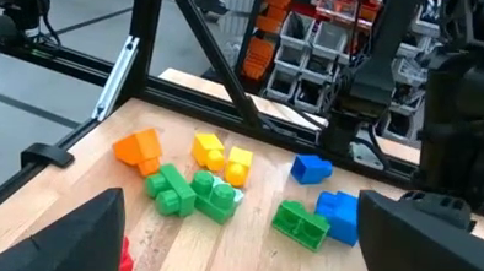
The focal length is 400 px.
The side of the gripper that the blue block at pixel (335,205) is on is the right.
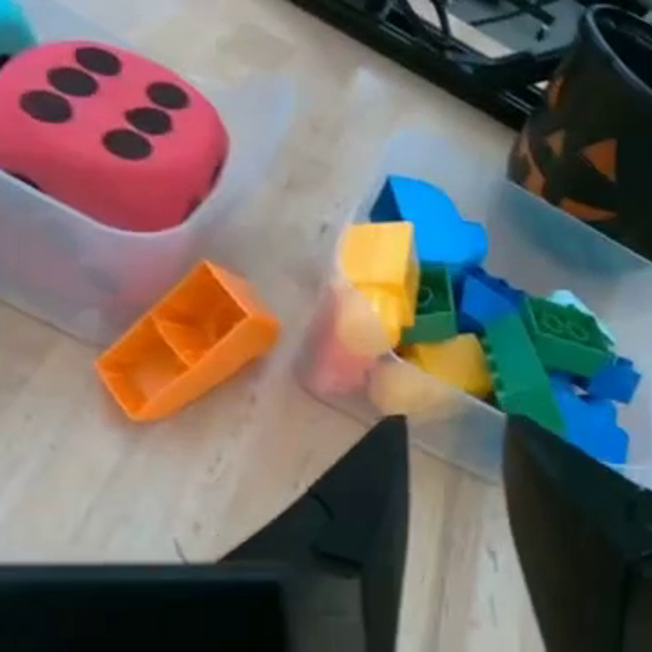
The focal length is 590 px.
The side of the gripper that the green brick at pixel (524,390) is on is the right.
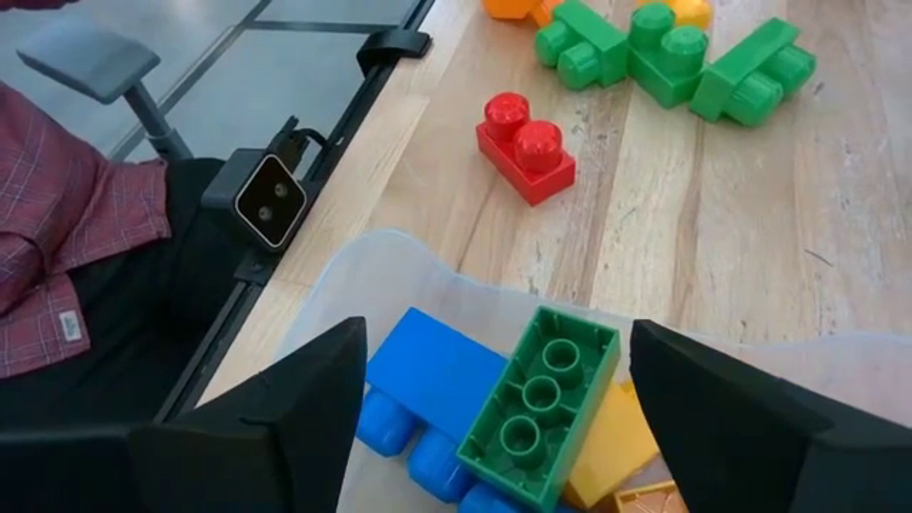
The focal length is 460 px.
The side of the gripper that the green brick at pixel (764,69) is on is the right.
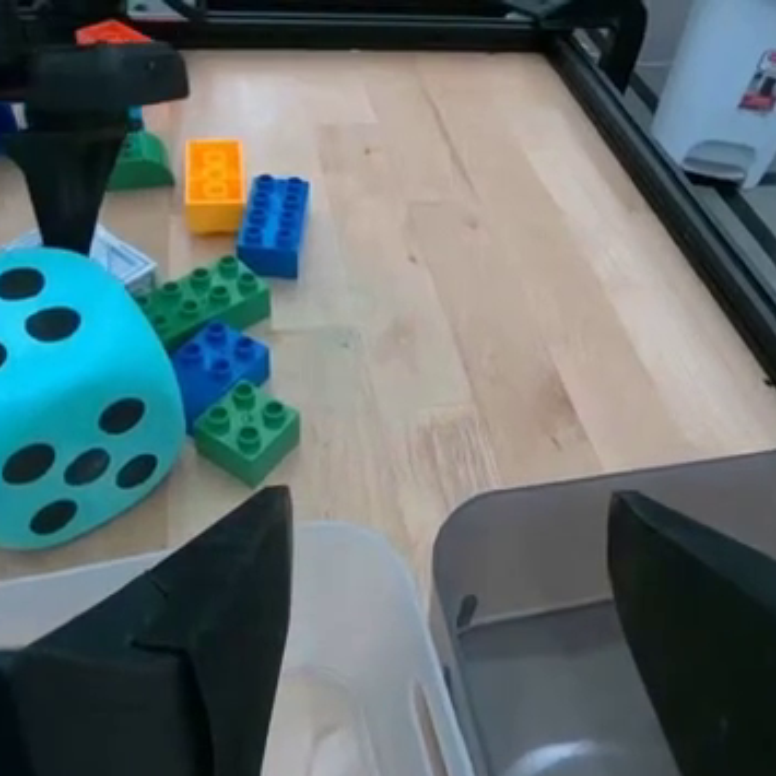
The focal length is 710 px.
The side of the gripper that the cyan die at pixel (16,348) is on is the left.
